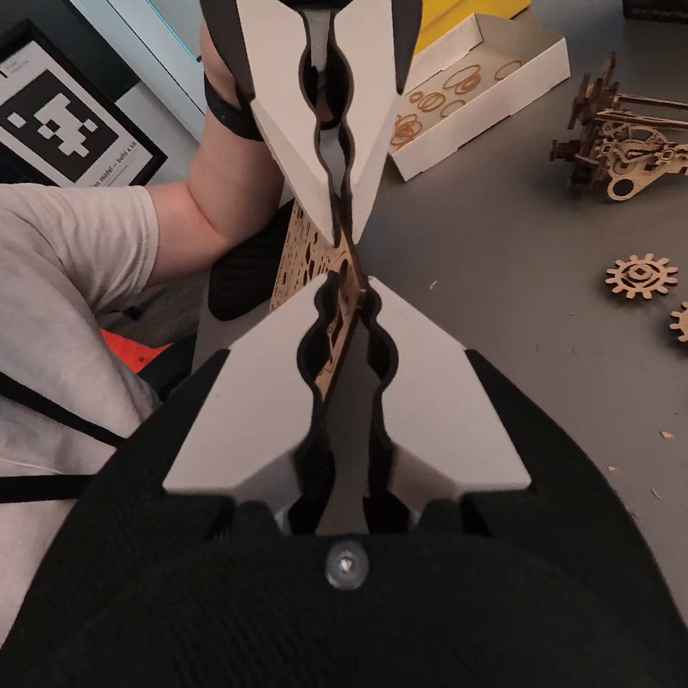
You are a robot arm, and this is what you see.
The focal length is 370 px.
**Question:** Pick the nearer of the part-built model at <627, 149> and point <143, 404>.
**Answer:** The closer one is the part-built model at <627, 149>.

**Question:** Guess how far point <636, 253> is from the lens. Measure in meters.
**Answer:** Looks like 0.199 meters.

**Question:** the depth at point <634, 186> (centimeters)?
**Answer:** Maybe 21.0 centimeters.

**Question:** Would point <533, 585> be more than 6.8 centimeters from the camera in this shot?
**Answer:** No

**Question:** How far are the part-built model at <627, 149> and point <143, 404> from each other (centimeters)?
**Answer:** Approximately 43.0 centimeters.

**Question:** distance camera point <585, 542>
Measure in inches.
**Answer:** Its depth is about 2.3 inches.

